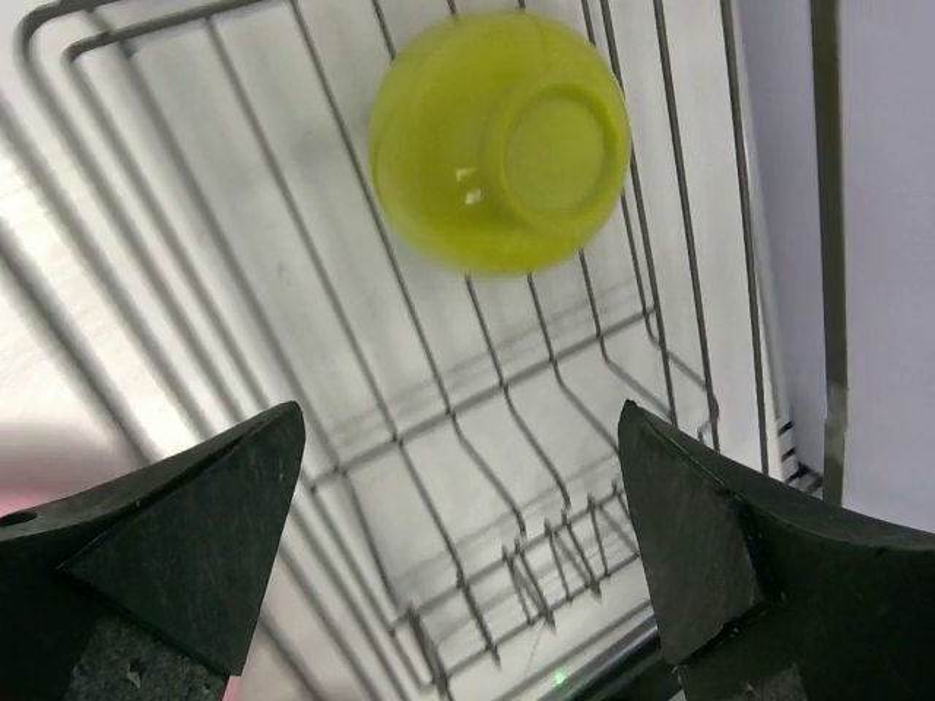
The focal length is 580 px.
| the dish rack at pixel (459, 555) fingertip range | 23.1cm |
| the lime-green bowl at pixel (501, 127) forward offset from the gripper tips along the tool axis | 10.2cm |
| the lime-green bowl offset left or right of the jaws | right 1.2cm |
